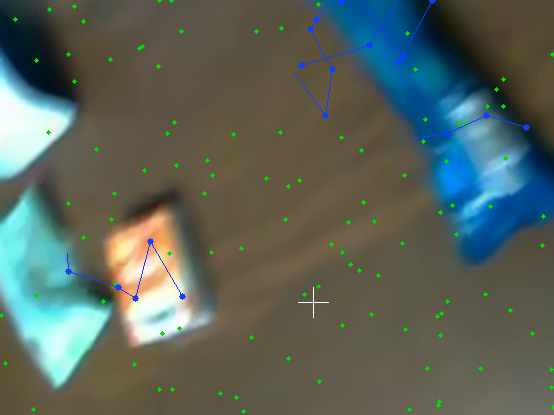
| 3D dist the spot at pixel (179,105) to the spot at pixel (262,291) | 13.3 centimetres |
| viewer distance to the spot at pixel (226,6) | 52.9 centimetres |
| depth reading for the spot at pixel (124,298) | 54.6 centimetres |
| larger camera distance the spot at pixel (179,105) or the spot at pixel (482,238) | the spot at pixel (179,105) |
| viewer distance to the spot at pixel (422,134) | 44.0 centimetres |
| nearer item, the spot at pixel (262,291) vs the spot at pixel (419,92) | the spot at pixel (419,92) |
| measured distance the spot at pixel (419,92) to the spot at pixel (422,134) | 2.3 centimetres |
